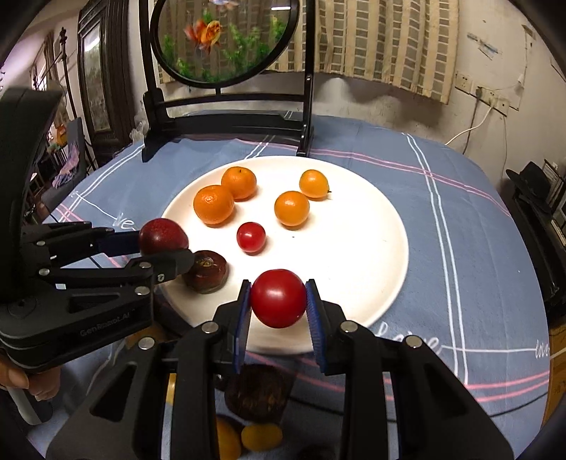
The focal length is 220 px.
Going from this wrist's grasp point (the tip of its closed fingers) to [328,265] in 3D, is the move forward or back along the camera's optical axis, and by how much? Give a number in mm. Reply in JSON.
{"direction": "forward", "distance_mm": 75}

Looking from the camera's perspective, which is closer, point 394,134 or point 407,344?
point 407,344

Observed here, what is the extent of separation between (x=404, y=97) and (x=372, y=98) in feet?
0.495

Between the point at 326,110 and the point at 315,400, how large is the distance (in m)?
1.050

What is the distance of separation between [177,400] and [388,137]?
514 millimetres

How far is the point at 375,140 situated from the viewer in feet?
1.271

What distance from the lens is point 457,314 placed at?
0.495 ft

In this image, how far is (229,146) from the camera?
391 mm

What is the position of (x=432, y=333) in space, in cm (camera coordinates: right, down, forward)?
(13.7, 9.3, 14.4)

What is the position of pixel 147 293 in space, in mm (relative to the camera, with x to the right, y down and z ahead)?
(-59, 28, 81)

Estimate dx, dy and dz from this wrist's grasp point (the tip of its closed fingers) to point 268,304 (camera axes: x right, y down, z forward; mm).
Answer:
(-7, 0, -26)

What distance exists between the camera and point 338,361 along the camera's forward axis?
6.3cm

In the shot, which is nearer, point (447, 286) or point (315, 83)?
point (447, 286)

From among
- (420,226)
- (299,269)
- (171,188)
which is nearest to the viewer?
(299,269)

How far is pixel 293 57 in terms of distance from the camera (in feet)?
2.101

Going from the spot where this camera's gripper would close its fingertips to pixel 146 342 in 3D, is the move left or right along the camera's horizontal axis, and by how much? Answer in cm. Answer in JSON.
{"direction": "left", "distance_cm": 5.0}

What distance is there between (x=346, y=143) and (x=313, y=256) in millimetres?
271

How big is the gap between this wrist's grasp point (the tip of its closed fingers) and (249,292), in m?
0.025

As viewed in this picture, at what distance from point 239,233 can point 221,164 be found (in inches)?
7.45

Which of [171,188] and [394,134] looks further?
[394,134]

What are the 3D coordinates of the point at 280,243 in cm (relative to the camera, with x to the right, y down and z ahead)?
(0.1, 1.3, 22.5)

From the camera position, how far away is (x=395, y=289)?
0.495ft

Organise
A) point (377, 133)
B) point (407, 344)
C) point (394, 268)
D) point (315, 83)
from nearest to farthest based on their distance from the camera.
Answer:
point (407, 344), point (394, 268), point (377, 133), point (315, 83)

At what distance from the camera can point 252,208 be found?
0.860 ft

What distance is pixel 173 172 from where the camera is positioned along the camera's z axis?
335 mm

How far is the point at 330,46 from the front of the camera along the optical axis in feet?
2.097

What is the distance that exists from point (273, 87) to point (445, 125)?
2.721 feet
